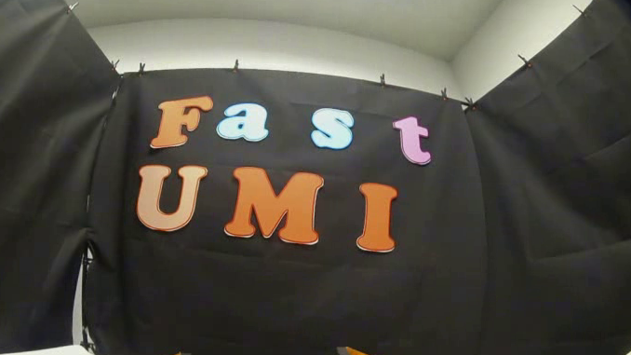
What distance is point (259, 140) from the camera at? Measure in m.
1.308m.
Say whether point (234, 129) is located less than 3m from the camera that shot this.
Yep.
